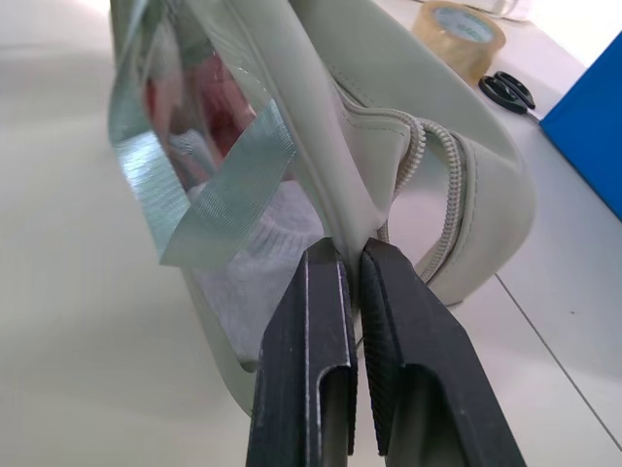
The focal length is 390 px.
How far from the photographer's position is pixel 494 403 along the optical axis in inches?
2.22

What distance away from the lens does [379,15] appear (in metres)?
0.14

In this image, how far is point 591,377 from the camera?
0.25 meters

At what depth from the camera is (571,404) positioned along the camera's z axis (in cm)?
23.4

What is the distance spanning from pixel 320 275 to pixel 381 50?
0.10 meters

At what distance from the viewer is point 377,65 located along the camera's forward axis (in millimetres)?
139

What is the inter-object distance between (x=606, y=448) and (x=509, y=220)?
0.681ft

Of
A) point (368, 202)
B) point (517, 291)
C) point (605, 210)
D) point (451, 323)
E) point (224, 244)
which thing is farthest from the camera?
point (605, 210)

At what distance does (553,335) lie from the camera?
10.34 inches

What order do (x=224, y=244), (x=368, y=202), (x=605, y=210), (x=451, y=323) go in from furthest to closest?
1. (x=605, y=210)
2. (x=224, y=244)
3. (x=368, y=202)
4. (x=451, y=323)

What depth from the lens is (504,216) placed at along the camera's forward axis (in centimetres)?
10.7

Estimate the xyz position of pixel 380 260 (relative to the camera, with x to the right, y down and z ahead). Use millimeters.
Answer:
(15, 6, 77)

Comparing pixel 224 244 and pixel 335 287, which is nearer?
pixel 335 287

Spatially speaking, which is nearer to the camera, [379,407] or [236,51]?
[379,407]

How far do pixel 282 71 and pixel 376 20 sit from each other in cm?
6.8

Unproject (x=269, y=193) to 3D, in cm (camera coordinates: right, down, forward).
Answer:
(-1.0, -1.1, 10.6)

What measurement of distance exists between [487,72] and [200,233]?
1.608 ft

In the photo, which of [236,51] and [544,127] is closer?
[236,51]

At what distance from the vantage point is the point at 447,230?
3.81 inches

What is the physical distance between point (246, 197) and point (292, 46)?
0.133ft

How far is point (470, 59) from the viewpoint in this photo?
42.5 centimetres

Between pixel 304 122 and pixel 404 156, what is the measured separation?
2.9 cm

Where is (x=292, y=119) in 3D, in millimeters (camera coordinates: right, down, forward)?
(-3, -27, 91)
